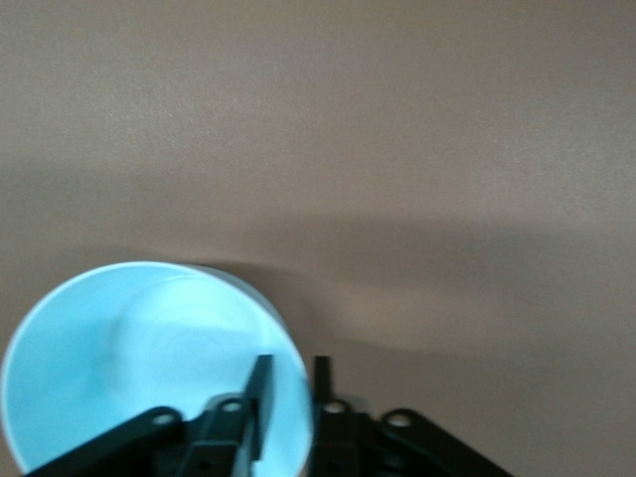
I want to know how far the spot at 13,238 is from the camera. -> About 17.5 cm from the camera.
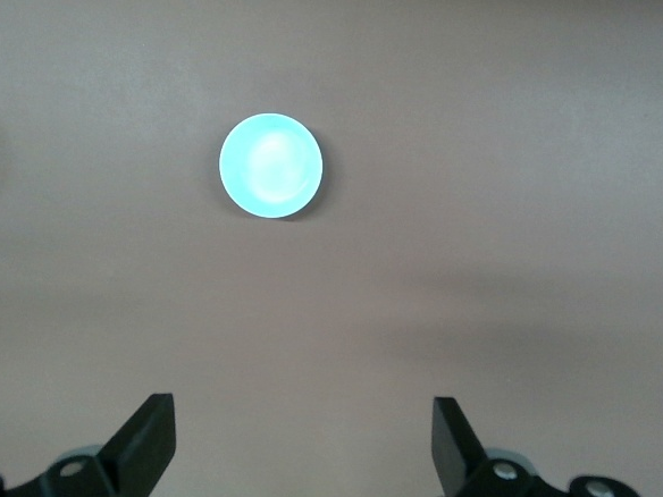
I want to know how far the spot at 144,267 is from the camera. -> About 56.9 cm from the camera.
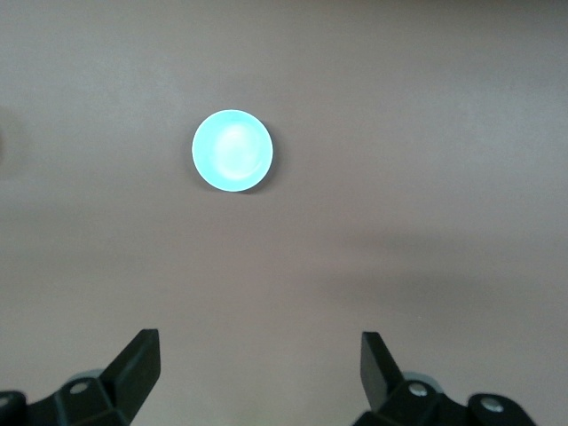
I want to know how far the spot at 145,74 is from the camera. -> About 52.9 cm from the camera.
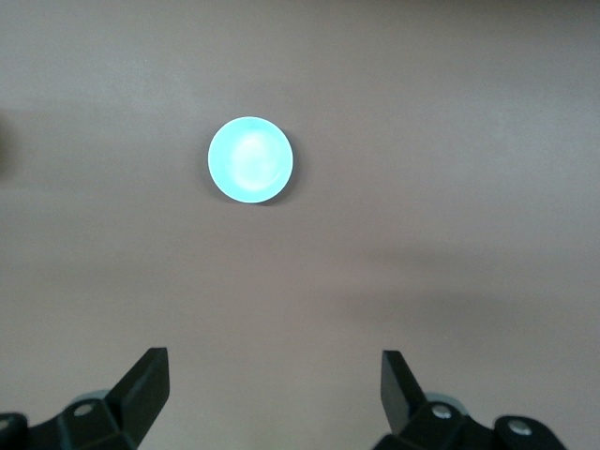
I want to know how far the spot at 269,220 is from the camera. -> About 56.1 cm from the camera.
